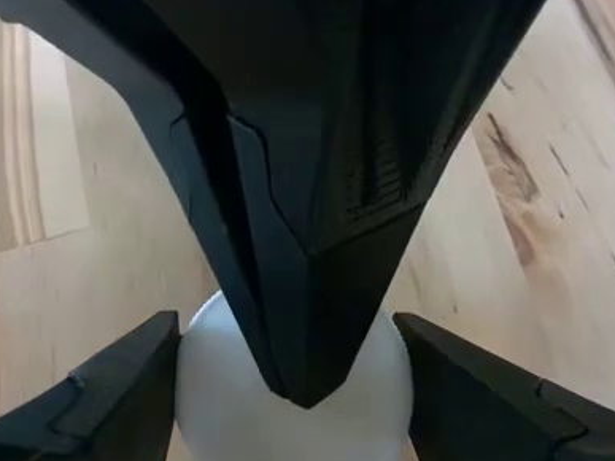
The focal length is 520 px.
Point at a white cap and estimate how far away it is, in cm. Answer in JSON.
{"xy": [231, 434], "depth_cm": 9.3}
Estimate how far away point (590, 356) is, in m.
0.147
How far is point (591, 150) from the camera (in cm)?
15.7
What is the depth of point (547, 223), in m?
0.155
